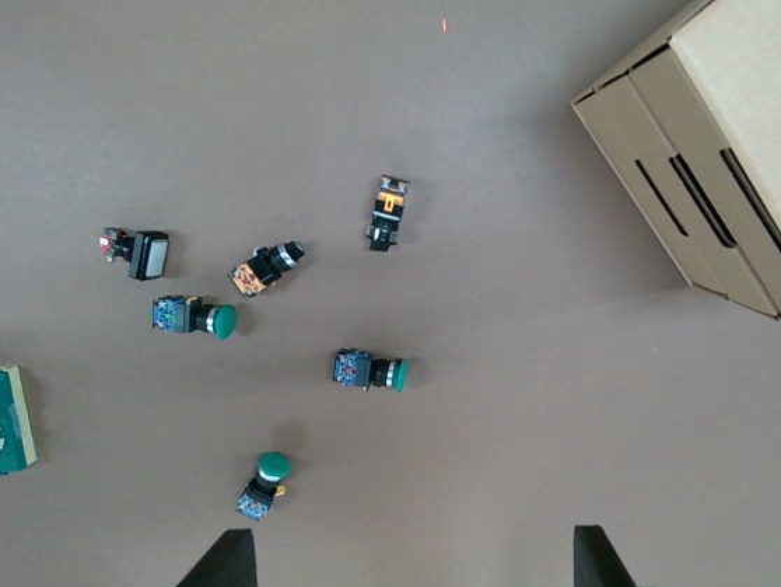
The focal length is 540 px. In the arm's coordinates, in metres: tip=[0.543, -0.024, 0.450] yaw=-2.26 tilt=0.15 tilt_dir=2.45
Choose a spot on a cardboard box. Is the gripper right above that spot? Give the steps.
Cardboard box: pixel (745, 126)
Going straight down, the gripper lands at: (437, 286)
Offset right in the picture ≈ 0.193 m
Offset up in the picture ≈ 0.138 m
Picture right, in the arm's axes = (cos(yaw), sin(yaw)) = (cos(-2.26), sin(-2.26)) = (-0.636, -0.772)
Picture up, in the arm's axes = (-sin(yaw), cos(yaw)) = (0.772, -0.636)
Move = offset right × picture right + offset up × picture up = 0.193 × (-0.636, -0.772) + 0.138 × (0.772, -0.636) = (-0.016, -0.237) m
New position = tip + move = (0.543, -0.024) + (-0.016, -0.237) = (0.527, -0.261) m
Distance to move = √((-0.016)² + (-0.237)²) = 0.238 m
Lined up (within 0.02 m)? 0.238 ≥ 0.02, so no
